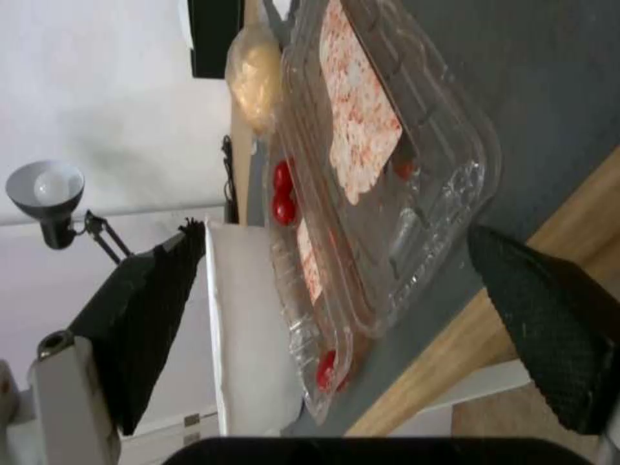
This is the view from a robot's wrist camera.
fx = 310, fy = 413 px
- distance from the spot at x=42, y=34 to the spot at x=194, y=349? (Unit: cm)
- Close to 79.4cm.
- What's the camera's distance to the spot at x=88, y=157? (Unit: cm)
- Around 78.7cm.
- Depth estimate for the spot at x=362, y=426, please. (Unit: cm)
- Close to 23.2cm.
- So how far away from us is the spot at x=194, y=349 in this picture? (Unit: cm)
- Maybe 111.2cm.
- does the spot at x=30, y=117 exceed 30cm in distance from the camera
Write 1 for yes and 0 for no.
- 1
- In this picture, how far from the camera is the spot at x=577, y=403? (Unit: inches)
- The depth is 2.9in.
